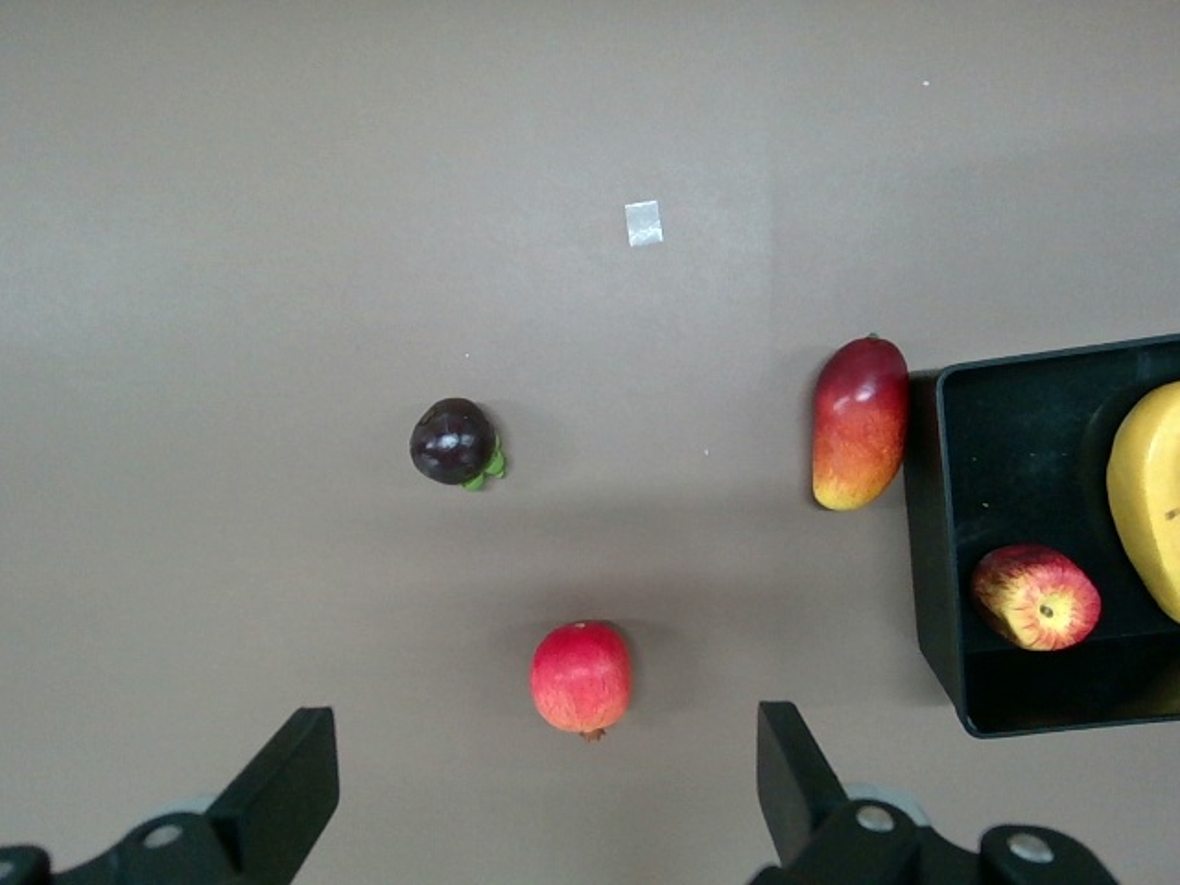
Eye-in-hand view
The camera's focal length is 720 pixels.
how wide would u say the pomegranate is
7.0 cm
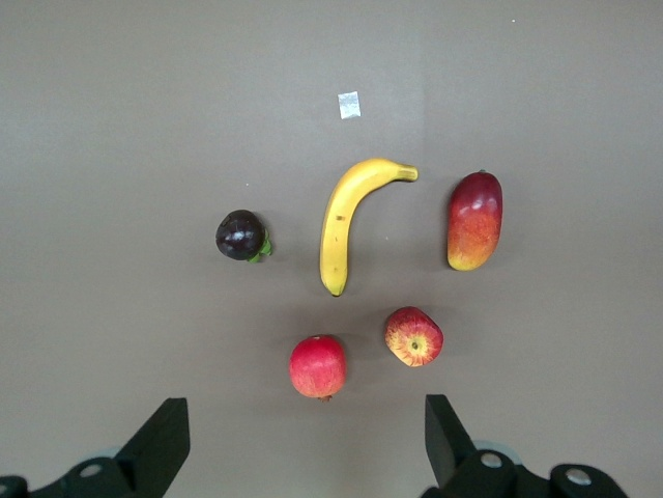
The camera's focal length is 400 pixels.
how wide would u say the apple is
7.5 cm
